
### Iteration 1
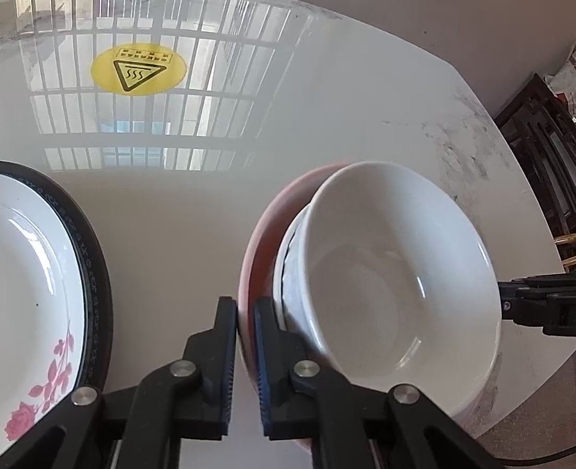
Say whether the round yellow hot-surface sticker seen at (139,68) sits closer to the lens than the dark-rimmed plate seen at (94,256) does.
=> no
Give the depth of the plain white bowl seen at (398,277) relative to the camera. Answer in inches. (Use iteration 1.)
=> The camera is 6.7 inches from the plain white bowl seen at (398,277).
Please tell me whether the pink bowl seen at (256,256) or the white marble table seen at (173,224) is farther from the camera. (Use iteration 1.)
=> I think the white marble table.

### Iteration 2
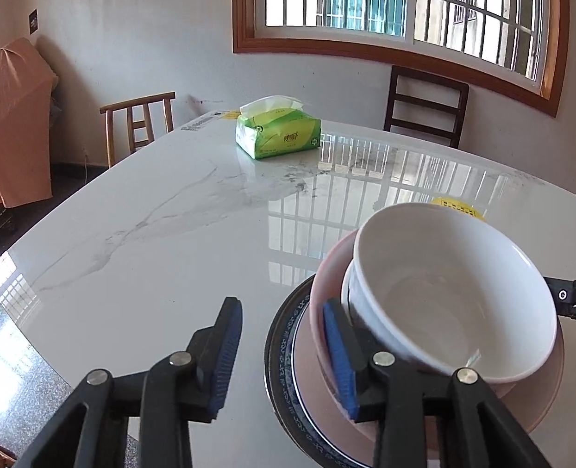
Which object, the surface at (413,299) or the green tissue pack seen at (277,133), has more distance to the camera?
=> The green tissue pack seen at (277,133), it's more distant.
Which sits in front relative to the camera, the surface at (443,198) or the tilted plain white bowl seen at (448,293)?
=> The tilted plain white bowl seen at (448,293), it seems.
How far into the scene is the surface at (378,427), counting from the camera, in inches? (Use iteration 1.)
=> Maybe 2.7 inches.
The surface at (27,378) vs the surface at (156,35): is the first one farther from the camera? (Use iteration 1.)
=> no
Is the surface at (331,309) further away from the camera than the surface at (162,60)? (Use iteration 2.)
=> no
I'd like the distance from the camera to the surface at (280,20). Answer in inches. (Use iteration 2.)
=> Approximately 44.3 inches.
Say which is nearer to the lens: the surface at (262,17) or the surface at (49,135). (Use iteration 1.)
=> The surface at (49,135) is the nearer one.
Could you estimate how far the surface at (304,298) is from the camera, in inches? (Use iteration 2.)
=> It's roughly 8.7 inches from the lens.
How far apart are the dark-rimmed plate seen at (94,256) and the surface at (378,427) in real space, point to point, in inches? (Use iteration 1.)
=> About 5.7 inches apart.
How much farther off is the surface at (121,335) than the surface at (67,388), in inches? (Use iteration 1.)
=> It's 2.1 inches deeper.
